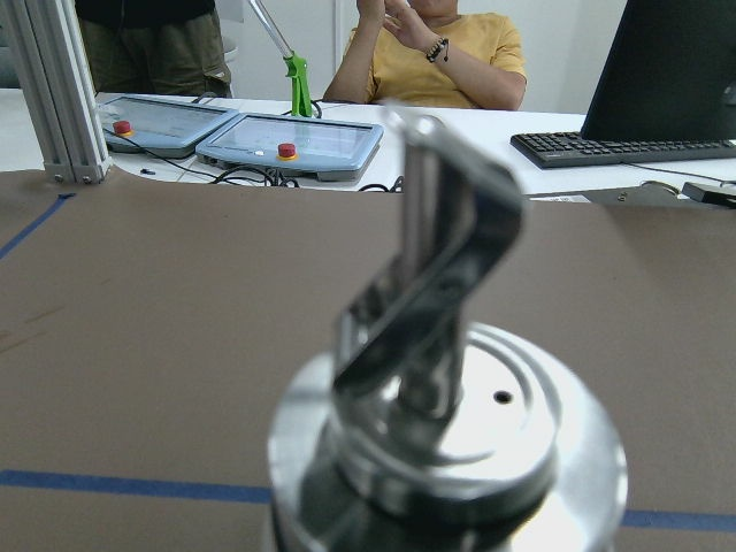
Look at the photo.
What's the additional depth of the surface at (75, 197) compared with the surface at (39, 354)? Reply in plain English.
Along the viewing axis, the surface at (75, 197) lies beyond the surface at (39, 354) by 7.9 inches.
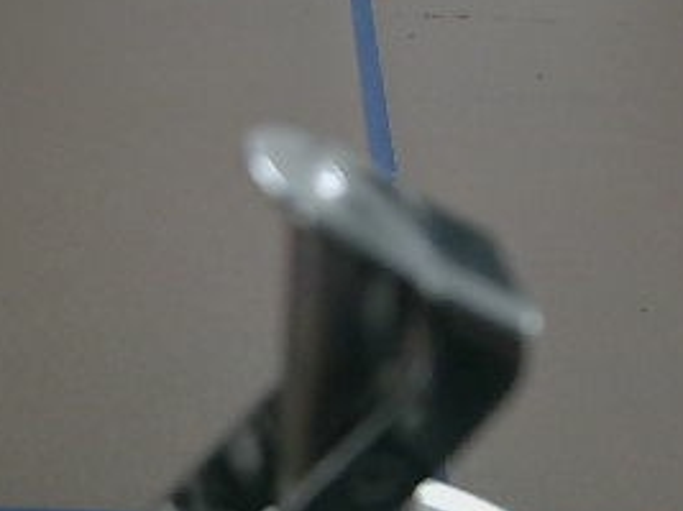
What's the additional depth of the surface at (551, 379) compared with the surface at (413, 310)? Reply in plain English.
Along the viewing axis, the surface at (551, 379) lies beyond the surface at (413, 310) by 9.7 inches.
